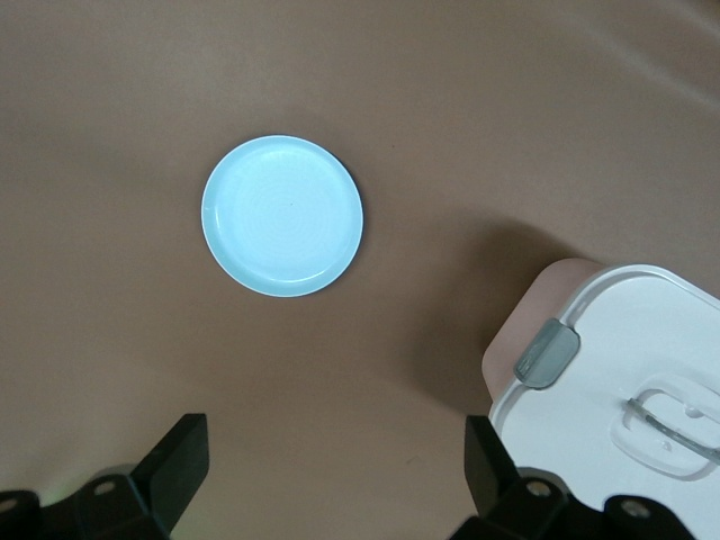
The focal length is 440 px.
Q1. need width of the light blue plate at (281, 201)
[m]
A1. 0.186 meters.

Q2. what depth is the light blue plate at (281, 201) at
[m]
A2. 0.508 meters.

